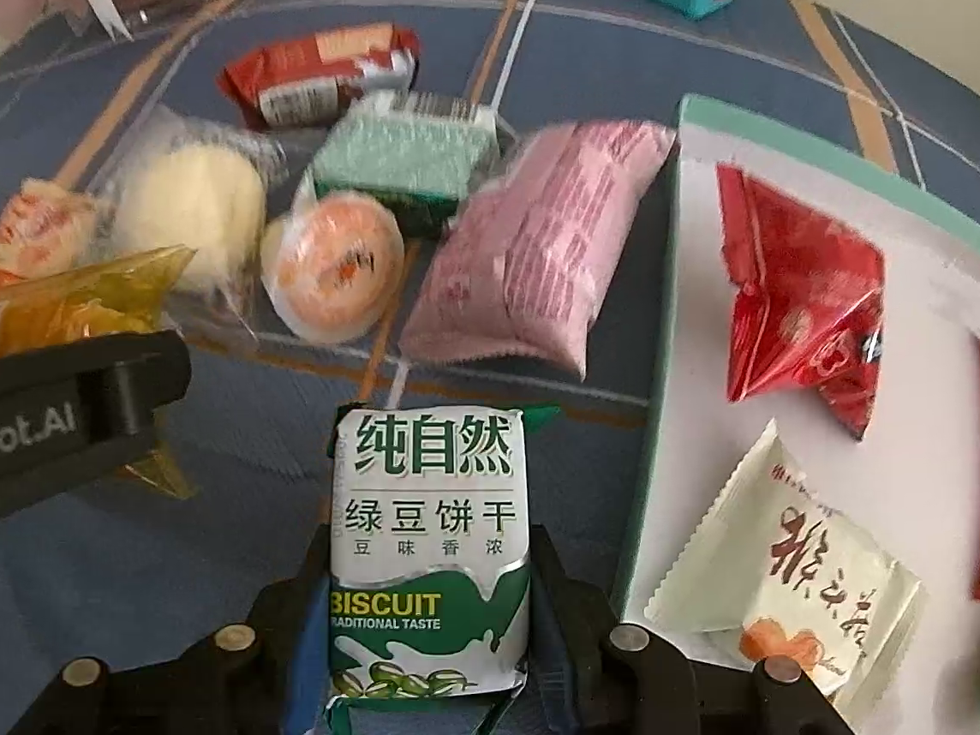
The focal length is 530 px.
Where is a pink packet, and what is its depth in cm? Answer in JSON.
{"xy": [522, 269], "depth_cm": 12.4}
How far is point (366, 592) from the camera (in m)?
0.096
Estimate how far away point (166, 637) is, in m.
0.137
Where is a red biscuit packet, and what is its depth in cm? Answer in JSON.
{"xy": [308, 80], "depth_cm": 17.1}
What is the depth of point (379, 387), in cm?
16.1
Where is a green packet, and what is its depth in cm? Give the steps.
Location: (432, 505)
Endpoints: (332, 575), (528, 581)
Apparent span = √((528 − 332)² + (581 − 575)²) = 196 px
Real span ≈ 3.8 cm
Distance from the camera = focal length × real span / apparent span = 530 × 3.8 / 196 = 10.3 cm
